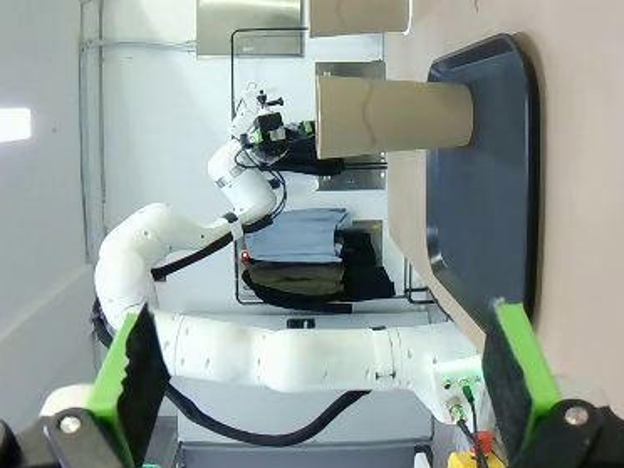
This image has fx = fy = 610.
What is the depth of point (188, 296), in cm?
433.7
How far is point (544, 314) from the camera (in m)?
0.42
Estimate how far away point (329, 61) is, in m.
4.27
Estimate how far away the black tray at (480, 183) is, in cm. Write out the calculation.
Real size ≈ 25.8 cm
Opposite edges: (483, 42), (483, 324)
Size in pixels = 324 − 42 = 282 px
Depth = focal length × real size ÷ size in pixels = 610 × 25.8 ÷ 282 = 55.8 cm
